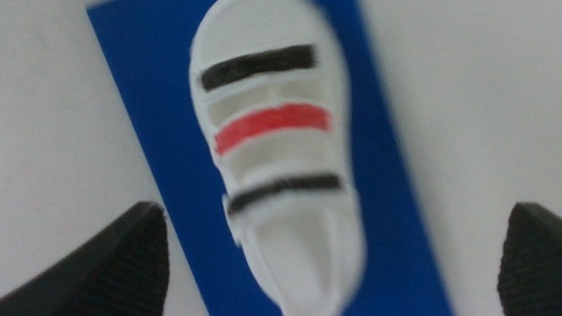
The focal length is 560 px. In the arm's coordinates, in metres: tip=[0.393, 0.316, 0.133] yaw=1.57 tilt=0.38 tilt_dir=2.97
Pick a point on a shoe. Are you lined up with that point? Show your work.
Shoe: at (274, 149)
Spot straight below the gripper: (308, 196)
Error right in the picture ≈ -0.011 m
Error up in the picture ≈ 0.016 m
Picture right, in the arm's axes = (cos(yaw), sin(yaw)) = (cos(1.57), sin(1.57)) = (0.001, 1.000)
Picture up, in the arm's axes = (-sin(yaw), cos(yaw)) = (-1.000, 0.001)
Move = error right * picture right + error up * picture up = -0.011 * (0.001, 1.000) + 0.016 * (-1.000, 0.001) = (-0.016, -0.011) m
Target = tip + move = (0.393, 0.316) + (-0.016, -0.011) = (0.377, 0.305) m
Distance to move = sqrt((-0.016)^2 + (-0.011)^2) = 0.019 m
Lined up (within 0.02 m)? 0.019 < 0.02, so yes
